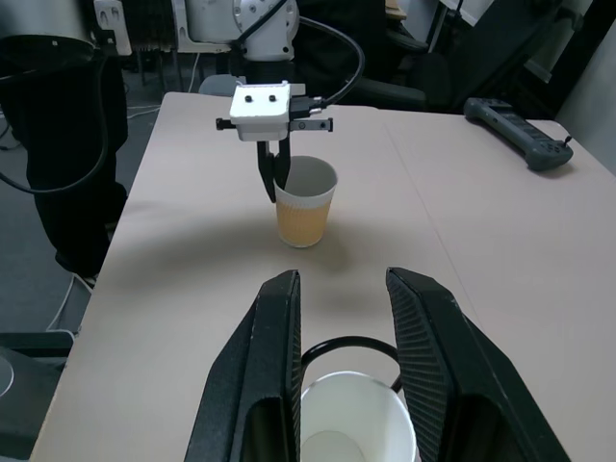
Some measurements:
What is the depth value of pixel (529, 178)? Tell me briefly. Roughly 63.6 cm.
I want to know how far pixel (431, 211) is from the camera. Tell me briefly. Maybe 53.8 cm.
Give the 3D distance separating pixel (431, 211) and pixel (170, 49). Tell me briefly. They're about 38.7 cm apart.
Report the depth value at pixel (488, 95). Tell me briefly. 103.6 cm.
